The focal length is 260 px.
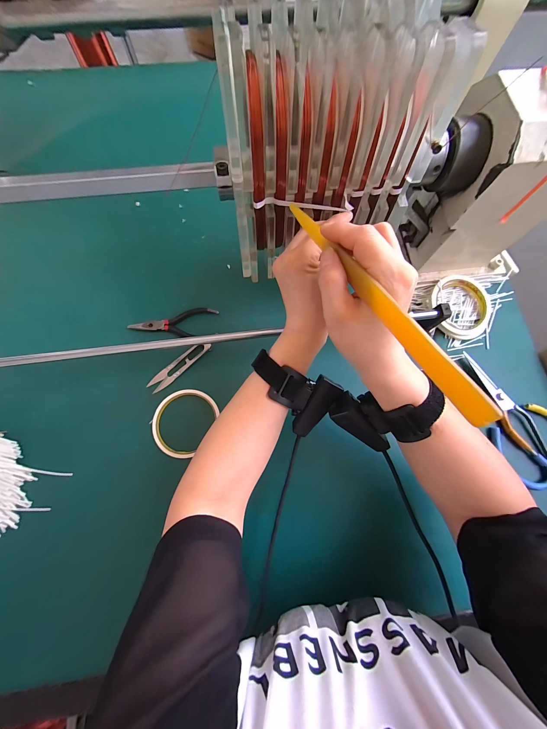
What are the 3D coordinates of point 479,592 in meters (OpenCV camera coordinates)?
(0.173, 0.192, 0.221)

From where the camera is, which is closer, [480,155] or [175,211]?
[480,155]

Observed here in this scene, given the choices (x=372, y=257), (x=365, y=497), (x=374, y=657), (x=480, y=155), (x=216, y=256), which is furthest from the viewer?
(x=216, y=256)

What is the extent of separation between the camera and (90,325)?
420 mm

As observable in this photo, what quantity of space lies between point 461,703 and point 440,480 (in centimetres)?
14.3

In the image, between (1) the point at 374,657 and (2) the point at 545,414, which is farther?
(2) the point at 545,414

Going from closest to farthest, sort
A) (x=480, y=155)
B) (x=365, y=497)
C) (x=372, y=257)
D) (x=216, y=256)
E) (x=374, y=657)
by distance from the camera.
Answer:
1. (x=372, y=257)
2. (x=374, y=657)
3. (x=480, y=155)
4. (x=365, y=497)
5. (x=216, y=256)

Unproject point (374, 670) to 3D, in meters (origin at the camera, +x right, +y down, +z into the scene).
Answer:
(0.080, 0.240, 0.207)

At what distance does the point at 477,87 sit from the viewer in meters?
0.26

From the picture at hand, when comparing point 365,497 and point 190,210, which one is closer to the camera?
point 365,497

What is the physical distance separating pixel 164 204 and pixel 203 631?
542 millimetres

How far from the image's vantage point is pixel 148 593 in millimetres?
187

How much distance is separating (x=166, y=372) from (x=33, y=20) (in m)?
0.37

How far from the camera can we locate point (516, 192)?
0.869ft

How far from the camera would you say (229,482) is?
0.25 meters

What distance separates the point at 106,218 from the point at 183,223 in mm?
134

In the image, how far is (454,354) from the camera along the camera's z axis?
0.39 meters

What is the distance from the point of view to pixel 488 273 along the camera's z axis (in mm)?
412

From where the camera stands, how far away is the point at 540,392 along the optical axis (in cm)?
38.9

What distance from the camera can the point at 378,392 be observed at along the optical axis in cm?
22.3

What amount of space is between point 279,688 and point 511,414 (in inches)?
16.18

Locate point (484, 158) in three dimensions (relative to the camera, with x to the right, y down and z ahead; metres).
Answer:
(0.205, -0.200, 0.256)

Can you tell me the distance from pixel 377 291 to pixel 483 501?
220 millimetres
